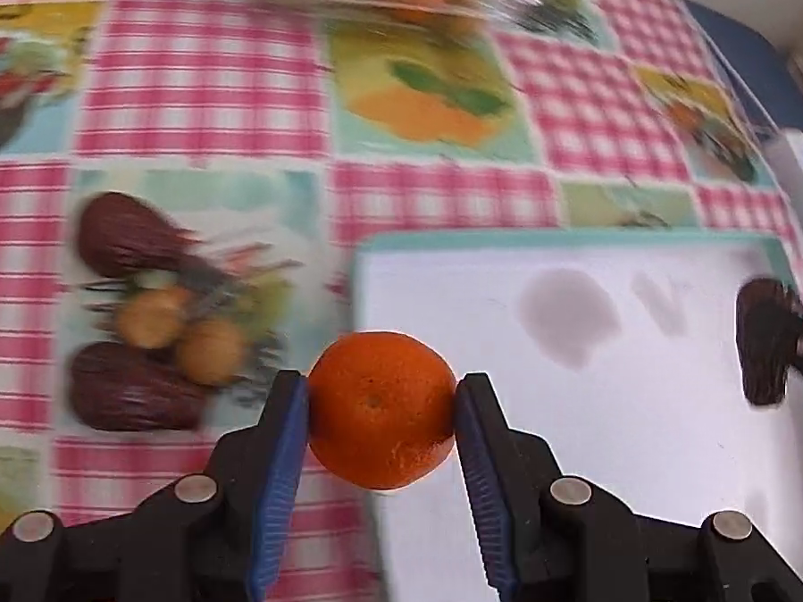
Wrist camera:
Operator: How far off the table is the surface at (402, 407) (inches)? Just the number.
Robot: 4.1
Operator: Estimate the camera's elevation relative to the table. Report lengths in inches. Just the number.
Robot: 8.7
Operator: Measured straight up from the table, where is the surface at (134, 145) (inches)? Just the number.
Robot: 0.0
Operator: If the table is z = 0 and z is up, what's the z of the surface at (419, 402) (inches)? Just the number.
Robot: 4.1
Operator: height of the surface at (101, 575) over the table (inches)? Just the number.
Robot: 5.5
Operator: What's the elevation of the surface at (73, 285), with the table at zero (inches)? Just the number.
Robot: 0.0
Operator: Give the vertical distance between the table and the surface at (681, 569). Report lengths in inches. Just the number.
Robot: 6.3
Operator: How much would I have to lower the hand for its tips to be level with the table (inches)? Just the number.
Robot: 3.6
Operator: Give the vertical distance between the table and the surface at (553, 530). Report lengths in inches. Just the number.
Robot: 5.9
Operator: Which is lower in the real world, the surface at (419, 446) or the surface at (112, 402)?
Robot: surface at (112, 402)
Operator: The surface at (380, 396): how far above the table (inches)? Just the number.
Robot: 4.1
